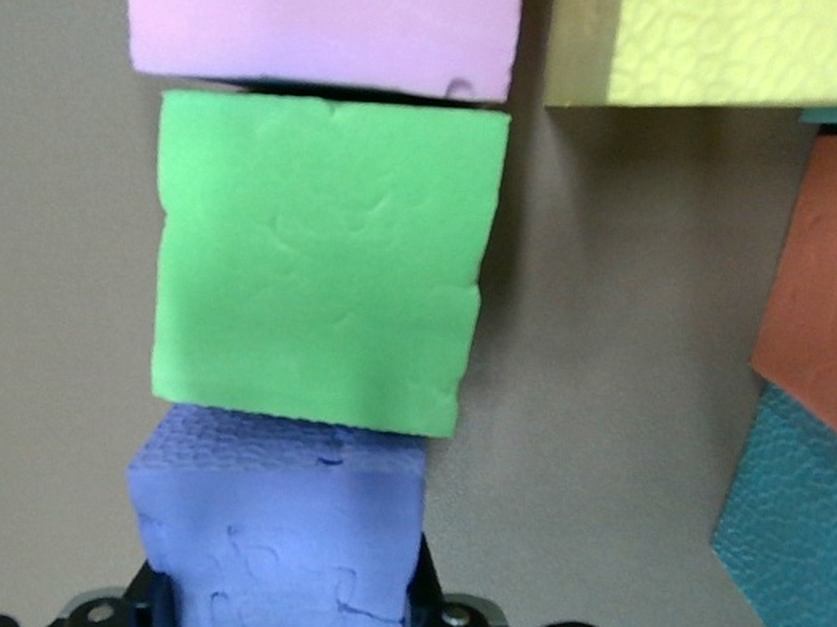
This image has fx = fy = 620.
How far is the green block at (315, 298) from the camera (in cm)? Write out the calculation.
True span: about 5.8 cm
Edge pixels: (303, 418), (336, 103)
Span in the image = sqrt((336 - 303)^2 + (418 - 103)^2) = 317 px
Distance from the camera = focal length * true span / span in the image = 620 * 5.8 / 317 = 11.3 cm
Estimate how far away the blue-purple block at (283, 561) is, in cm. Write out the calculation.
True span: about 5.3 cm
Edge pixels: (144, 546), (410, 576)
Span in the image = sqrt((410 - 144)^2 + (576 - 546)^2) = 268 px
Distance from the camera = focal length * true span / span in the image = 620 * 5.3 / 268 = 12.3 cm
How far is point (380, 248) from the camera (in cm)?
11.0
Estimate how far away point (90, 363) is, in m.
0.191
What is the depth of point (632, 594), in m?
0.195
